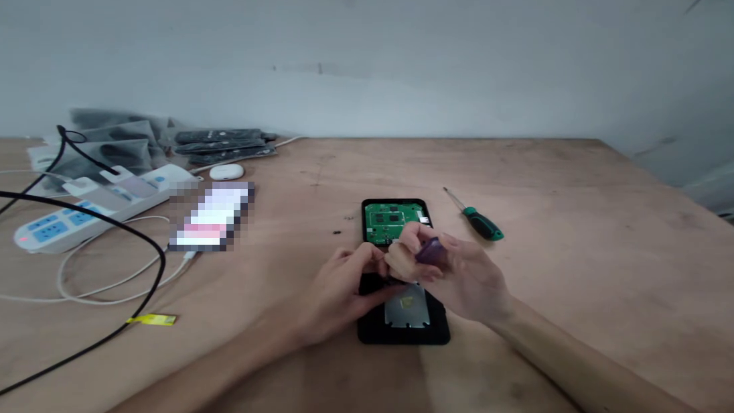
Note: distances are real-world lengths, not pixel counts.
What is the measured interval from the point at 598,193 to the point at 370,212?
46.4cm

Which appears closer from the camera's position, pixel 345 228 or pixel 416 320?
pixel 416 320

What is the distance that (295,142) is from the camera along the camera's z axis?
49.9 cm

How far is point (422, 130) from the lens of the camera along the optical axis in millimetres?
508

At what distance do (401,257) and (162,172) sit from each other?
0.474m

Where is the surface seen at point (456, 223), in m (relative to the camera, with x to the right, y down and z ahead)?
(0.152, 0.039, 0.362)

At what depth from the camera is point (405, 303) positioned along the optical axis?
26.0 centimetres

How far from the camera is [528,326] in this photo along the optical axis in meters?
0.193

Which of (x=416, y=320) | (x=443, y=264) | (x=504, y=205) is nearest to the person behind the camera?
(x=443, y=264)

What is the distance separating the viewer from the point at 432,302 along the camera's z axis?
0.265 meters

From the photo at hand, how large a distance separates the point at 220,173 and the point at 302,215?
206 mm

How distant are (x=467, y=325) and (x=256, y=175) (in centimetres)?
47.0

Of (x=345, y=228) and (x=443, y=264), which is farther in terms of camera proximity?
(x=345, y=228)

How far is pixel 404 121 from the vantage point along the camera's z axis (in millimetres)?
483

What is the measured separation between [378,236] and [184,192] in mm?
357

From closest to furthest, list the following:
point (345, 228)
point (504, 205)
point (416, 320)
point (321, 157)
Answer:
point (416, 320)
point (345, 228)
point (504, 205)
point (321, 157)

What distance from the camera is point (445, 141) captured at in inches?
21.03

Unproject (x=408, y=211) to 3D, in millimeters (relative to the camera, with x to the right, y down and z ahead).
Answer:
(72, 12, 365)

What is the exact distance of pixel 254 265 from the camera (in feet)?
0.967

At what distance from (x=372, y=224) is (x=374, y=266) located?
0.360ft

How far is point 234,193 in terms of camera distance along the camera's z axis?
362mm

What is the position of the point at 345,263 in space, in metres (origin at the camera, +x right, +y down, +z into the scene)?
(-0.023, 0.081, 0.223)

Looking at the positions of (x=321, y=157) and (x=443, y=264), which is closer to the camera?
(x=443, y=264)
